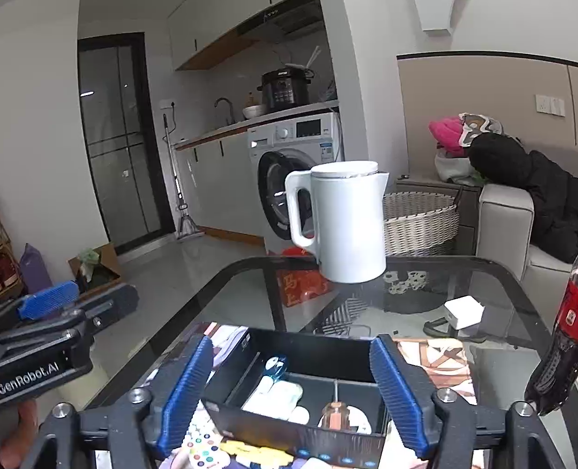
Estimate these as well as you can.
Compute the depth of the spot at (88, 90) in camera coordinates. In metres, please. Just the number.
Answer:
1.81
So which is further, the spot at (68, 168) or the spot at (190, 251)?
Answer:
spot at (190, 251)
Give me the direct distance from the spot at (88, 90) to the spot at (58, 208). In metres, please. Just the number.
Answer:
1.27
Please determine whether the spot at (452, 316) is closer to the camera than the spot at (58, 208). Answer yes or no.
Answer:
yes
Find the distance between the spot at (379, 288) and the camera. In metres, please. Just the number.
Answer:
0.51
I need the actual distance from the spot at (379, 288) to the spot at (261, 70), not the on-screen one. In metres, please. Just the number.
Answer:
2.21
